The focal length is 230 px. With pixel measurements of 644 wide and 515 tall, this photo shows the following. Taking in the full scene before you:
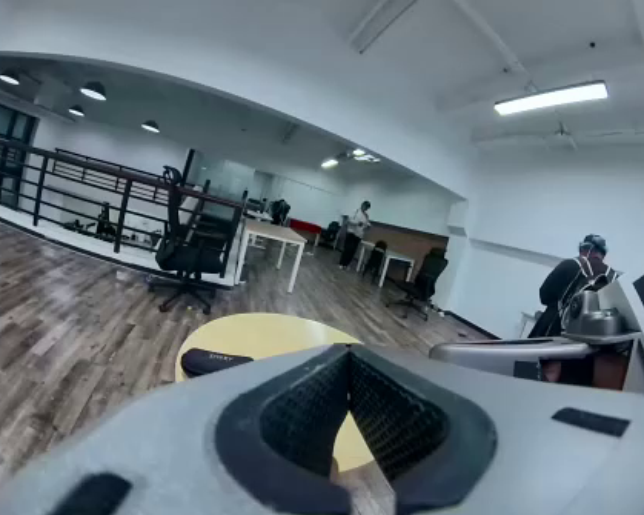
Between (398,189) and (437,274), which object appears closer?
(437,274)

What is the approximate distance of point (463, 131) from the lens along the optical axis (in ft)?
11.00

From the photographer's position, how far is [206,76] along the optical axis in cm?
203.5

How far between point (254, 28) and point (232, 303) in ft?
10.62

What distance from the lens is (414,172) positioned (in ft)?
10.68

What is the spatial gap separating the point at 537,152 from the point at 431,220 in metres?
2.42

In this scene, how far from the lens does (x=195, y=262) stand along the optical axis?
1883mm

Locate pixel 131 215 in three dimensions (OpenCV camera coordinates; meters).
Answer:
(-2.379, -0.451, 2.461)

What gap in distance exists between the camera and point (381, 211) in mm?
6009

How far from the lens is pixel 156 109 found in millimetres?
3770

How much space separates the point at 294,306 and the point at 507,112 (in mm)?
3484

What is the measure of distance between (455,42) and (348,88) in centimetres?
146.6

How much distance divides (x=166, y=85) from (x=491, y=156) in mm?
6712

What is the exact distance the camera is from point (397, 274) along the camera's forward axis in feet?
16.55

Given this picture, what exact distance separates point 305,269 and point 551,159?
188.34 inches

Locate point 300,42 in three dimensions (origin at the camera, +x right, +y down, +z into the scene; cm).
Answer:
(-34.0, -267.7, 220.7)

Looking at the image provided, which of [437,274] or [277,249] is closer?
[437,274]

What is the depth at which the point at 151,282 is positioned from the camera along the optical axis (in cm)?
208.0

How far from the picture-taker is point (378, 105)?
9.070 ft

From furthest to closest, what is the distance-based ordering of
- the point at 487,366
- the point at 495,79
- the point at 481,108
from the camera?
the point at 481,108 → the point at 495,79 → the point at 487,366

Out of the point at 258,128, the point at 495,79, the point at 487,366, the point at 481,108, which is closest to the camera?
the point at 487,366

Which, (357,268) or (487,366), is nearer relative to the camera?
(487,366)

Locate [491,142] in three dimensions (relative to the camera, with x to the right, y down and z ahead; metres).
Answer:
(2.983, -2.004, 3.165)
